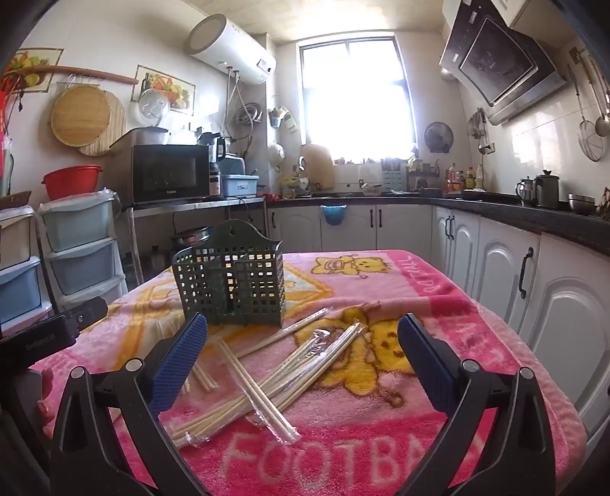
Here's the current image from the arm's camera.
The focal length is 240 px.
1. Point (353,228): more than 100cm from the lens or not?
yes
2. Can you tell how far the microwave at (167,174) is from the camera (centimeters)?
86.7cm
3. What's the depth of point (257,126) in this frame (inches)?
76.5in
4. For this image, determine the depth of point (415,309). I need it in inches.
13.5in
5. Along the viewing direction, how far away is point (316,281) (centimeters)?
52.9cm
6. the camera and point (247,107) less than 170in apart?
yes
